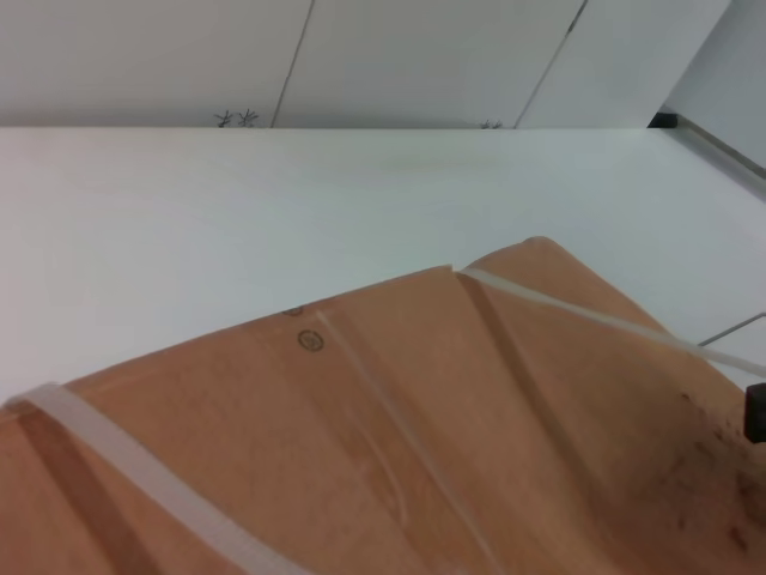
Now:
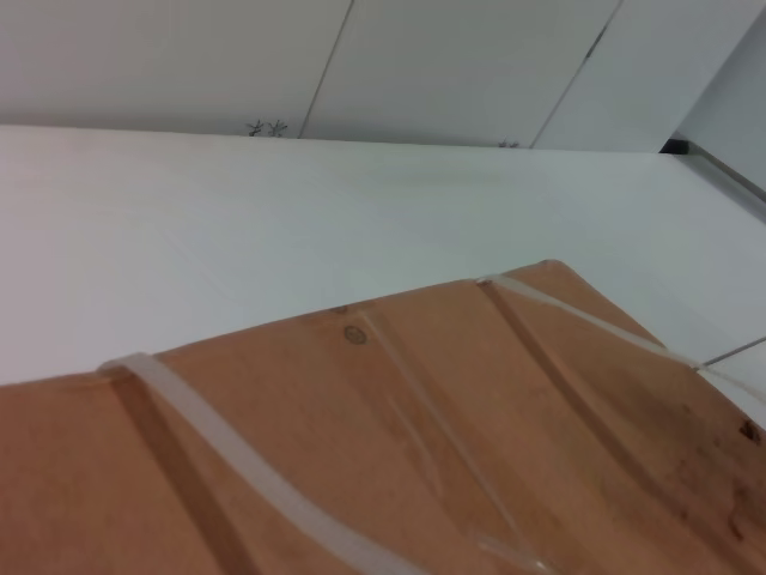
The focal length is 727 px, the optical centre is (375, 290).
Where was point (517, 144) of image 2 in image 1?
[500, 124]
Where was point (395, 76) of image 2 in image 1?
[369, 58]
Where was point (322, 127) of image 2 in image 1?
[295, 115]
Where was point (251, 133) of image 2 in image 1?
[221, 124]
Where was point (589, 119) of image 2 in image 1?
[573, 95]
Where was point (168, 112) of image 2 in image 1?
[129, 105]
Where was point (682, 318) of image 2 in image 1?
[676, 296]
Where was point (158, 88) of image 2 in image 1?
[117, 81]
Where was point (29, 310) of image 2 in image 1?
out of view
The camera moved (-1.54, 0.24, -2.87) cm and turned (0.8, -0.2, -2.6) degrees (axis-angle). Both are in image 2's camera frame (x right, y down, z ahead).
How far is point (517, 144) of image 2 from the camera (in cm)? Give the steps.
In image 1: (500, 124)
Lens distortion: small
Corrected for the turn = (500, 124) rotated by (-0.8, 0.2, 2.6) degrees = (509, 140)
Parallax in x = 509 - 517 = -8 px, too small to triangulate
Depth by eye ~ 105.8 cm
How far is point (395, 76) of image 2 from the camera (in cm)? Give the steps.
In image 1: (369, 58)
Lens distortion: small
Corrected for the turn = (369, 58) rotated by (-0.8, 0.2, 2.6) degrees = (382, 69)
Parallax in x = 382 - 395 = -13 px
Pixels from centre = 382 - 375 = 7 px
Depth = (focal length * move right - pixels from centre * move ahead) / parallax = (727 * (-1.54) - 7 * (-2.87)) / (-13) = (-1119.58 - (-20.09)) / (-13) = -1099.49 / (-13) = 84.6 cm
